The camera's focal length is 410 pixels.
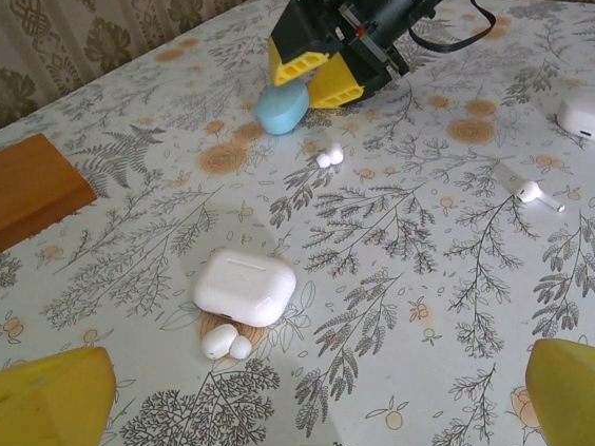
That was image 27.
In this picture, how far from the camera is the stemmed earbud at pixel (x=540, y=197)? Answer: Approximately 0.284 metres.
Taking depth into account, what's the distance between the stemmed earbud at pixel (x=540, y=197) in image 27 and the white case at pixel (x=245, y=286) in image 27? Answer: Approximately 0.215 metres.
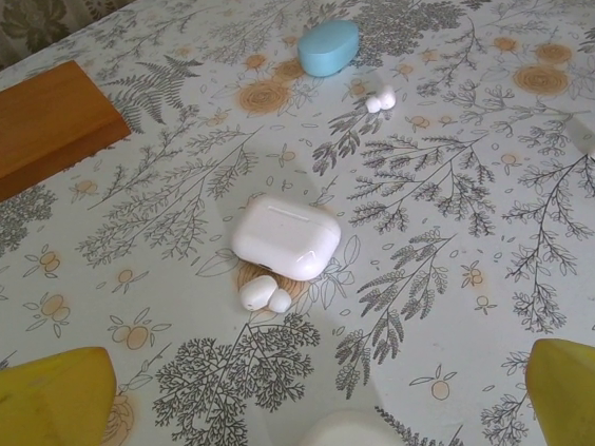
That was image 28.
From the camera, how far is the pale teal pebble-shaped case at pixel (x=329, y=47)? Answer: Approximately 0.331 metres.
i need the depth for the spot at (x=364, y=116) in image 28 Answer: Approximately 0.309 metres.
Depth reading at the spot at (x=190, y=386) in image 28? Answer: Approximately 0.204 metres.
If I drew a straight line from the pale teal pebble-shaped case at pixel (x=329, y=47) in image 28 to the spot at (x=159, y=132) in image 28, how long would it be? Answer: Approximately 0.153 metres.
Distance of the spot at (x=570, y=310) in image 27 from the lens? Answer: Approximately 0.226 metres.
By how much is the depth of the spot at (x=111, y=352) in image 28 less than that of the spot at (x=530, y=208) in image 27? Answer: 0.063 metres.
